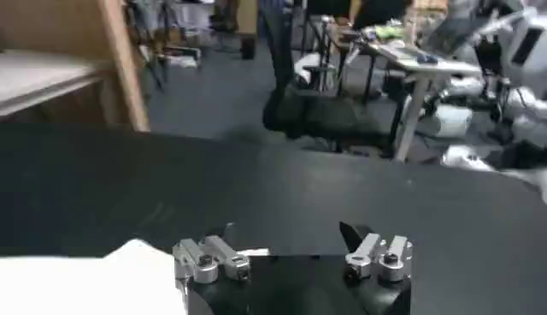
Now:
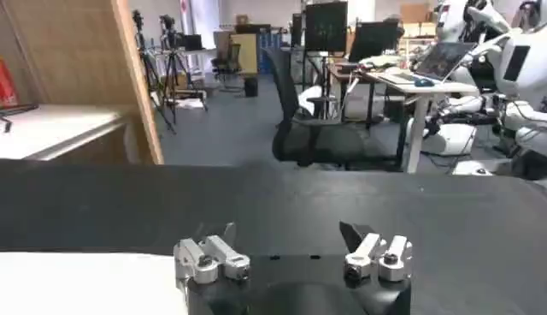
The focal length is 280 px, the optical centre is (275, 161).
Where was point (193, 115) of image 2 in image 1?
[185, 75]
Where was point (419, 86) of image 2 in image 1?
[421, 64]
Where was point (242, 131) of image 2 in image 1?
[235, 95]
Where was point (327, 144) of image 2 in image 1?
[320, 117]
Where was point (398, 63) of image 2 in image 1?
[403, 36]
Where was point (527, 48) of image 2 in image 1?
[540, 31]
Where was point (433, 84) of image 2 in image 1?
[437, 62]
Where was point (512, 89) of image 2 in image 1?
[518, 74]
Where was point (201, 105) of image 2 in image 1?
[194, 64]
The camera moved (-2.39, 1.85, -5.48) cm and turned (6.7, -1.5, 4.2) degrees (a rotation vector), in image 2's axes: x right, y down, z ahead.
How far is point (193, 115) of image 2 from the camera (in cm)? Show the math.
Same point in image 1: (185, 75)
Lens distortion: small
Without the rotation = (185, 75) rotated by (-6.7, 1.5, -4.2) degrees = (191, 116)
Shift in x = 191 - 193 = -2 px, too small to triangulate
Depth by eye: about 407.0 cm
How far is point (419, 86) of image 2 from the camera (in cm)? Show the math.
Same point in image 1: (421, 64)
Lens distortion: small
Without the rotation = (421, 64) rotated by (-6.7, 1.5, -4.2) degrees = (419, 88)
Shift in y = 88 - 86 = 2 px, too small to triangulate
Depth by eye: about 141.6 cm
